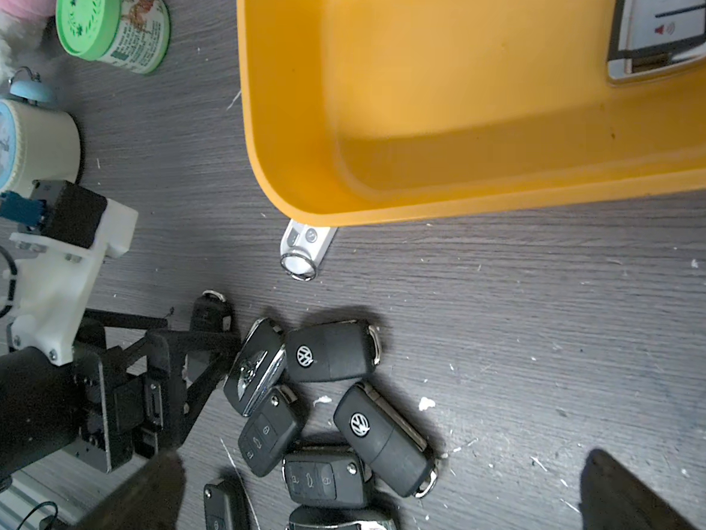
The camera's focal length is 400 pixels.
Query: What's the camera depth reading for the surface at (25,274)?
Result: 9.7 inches
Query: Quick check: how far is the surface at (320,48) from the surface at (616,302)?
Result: 8.4 inches
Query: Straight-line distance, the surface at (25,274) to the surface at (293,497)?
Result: 8.0 inches
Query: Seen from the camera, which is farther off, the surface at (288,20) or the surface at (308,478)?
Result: the surface at (308,478)
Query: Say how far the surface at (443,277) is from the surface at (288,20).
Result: 6.5 inches
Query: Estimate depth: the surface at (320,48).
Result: 9.7 inches
